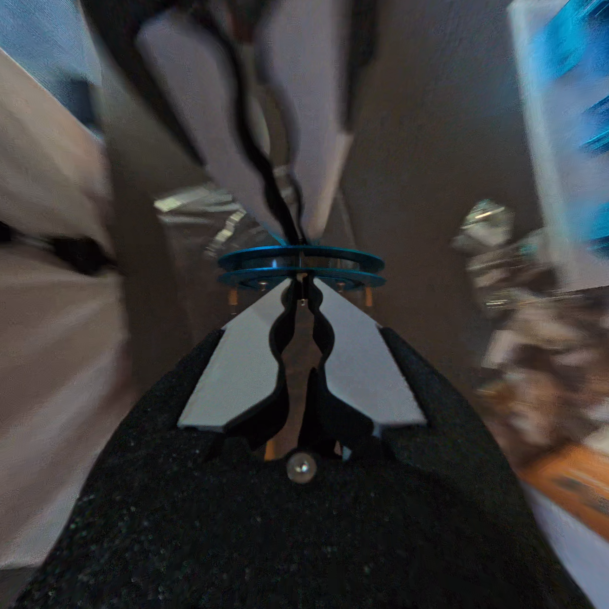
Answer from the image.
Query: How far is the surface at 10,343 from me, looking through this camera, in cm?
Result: Approximately 14.4 centimeters
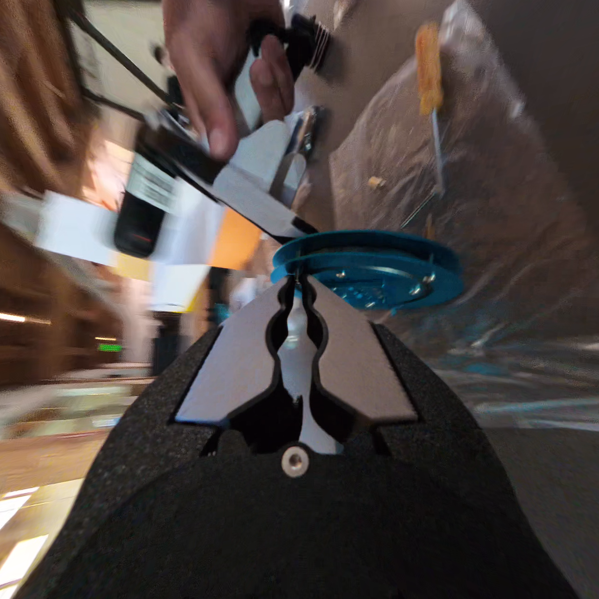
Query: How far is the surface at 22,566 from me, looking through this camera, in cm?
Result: Approximately 320.5 centimeters
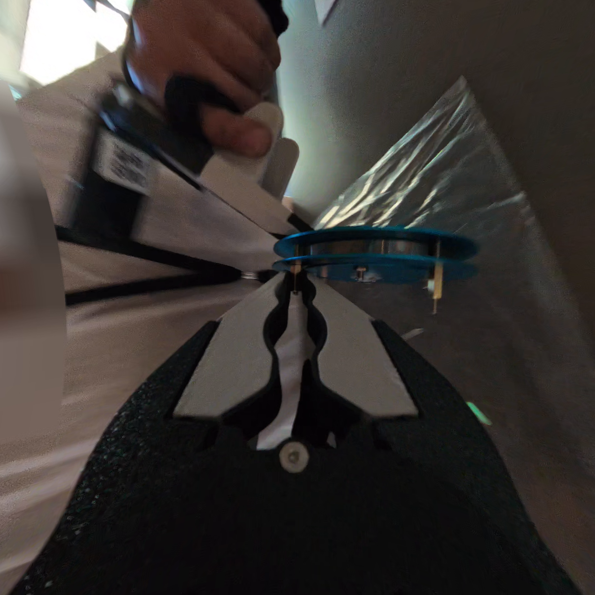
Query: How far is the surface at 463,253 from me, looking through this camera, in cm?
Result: Approximately 12.5 centimeters
